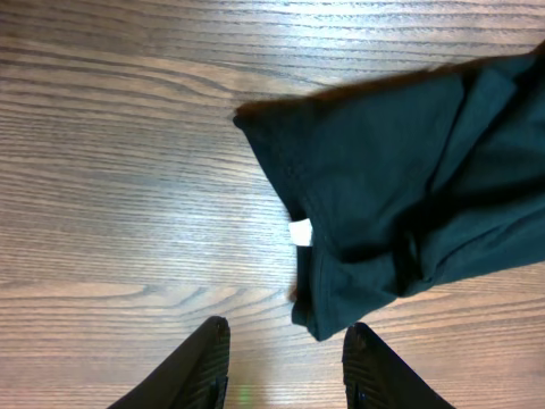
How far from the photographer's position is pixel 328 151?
0.765 ft

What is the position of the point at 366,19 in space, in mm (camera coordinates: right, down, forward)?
(51, -100, 197)

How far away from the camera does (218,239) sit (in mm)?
262

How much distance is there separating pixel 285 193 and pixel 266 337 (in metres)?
0.143

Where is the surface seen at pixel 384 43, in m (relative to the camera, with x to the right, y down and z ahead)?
(0.063, -0.090, 0.204)

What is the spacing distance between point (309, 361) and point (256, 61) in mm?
268

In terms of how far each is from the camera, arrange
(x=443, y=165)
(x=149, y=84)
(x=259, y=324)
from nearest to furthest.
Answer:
(x=149, y=84) < (x=443, y=165) < (x=259, y=324)

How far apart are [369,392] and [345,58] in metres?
0.182

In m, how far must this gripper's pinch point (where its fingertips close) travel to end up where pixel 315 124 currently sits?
0.154

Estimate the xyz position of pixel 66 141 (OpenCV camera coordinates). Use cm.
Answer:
(-11.9, -3.6, 21.8)

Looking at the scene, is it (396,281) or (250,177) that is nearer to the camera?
(250,177)

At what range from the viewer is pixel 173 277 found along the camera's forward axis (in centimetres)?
27.6

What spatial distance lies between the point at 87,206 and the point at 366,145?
0.182m

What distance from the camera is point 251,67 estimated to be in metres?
0.205

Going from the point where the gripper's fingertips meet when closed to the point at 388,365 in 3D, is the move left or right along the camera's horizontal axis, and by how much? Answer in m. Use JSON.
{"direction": "right", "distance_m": 0.018}

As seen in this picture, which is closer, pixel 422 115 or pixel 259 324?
pixel 422 115

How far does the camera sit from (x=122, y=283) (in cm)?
27.4

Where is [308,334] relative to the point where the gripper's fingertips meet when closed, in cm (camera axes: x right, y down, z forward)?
(2.8, 8.0, 22.8)

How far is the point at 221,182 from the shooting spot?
23.9 centimetres

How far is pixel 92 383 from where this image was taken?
32.8 centimetres

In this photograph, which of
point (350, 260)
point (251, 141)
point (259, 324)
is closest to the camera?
point (251, 141)

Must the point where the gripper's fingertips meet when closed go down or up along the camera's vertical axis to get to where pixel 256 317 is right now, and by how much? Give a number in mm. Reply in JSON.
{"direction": "down", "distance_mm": 59}

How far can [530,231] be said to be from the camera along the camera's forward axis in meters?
0.277

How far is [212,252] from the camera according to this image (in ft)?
0.877

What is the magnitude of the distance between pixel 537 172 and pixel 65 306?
354 mm

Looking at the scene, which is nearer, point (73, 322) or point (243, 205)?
point (243, 205)

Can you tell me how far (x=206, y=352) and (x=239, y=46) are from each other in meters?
0.170
